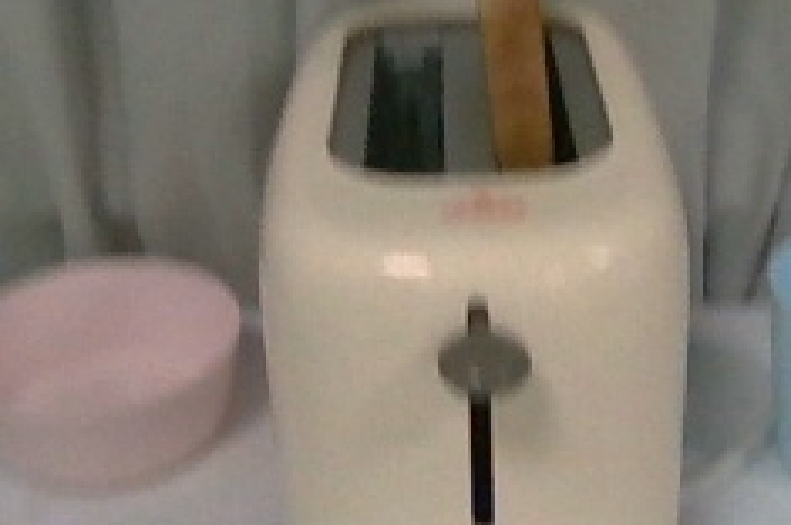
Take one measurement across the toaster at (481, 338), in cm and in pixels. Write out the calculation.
True size ≈ 11.9 cm
Endpoints: (267, 338), (684, 338)
Size in the image = 684 - 267 = 417 px
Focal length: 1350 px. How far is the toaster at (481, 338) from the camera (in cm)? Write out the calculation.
Distance = focal length · true size / size in the image = 1350 · 11.9 / 417 = 38.5 cm
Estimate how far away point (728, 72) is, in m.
0.550
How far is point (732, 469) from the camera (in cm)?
52.5
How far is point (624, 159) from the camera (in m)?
0.396
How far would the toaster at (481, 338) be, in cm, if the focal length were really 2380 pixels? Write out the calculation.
Distance = focal length · true size / size in the image = 2380 · 11.9 / 417 = 67.9 cm
